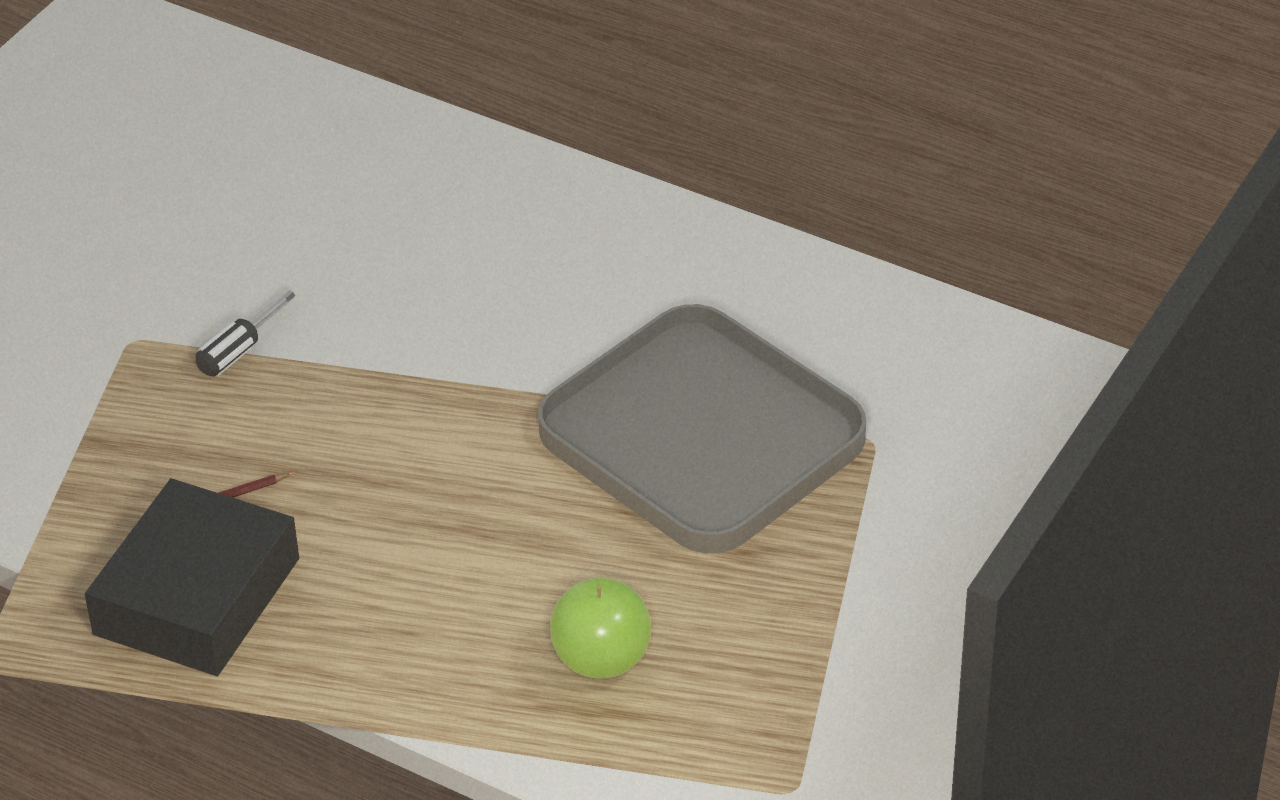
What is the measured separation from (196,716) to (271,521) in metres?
0.837

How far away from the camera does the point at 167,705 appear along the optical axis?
329.9cm

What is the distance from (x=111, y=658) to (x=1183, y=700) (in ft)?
2.672

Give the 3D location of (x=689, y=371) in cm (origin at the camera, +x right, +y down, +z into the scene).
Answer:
(4.0, -2.3, 267.0)

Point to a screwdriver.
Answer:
(235,340)

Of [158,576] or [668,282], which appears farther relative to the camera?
[668,282]

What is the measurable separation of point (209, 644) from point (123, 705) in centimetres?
90.5

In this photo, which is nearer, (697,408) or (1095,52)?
(697,408)

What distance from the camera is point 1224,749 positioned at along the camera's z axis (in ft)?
9.027

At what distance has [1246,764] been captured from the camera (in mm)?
2869

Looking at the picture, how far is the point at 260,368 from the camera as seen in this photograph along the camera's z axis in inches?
105.78

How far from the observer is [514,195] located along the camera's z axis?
283.5 cm

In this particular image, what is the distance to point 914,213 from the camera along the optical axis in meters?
3.808

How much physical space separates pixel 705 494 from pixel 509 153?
17.69 inches

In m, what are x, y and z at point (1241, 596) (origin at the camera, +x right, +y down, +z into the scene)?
(0.472, 0.154, 2.589)

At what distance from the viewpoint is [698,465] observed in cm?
259.4

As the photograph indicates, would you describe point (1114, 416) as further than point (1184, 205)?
No

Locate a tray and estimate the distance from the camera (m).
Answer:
(702,427), 2.624 m

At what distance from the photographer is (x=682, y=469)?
259.2cm
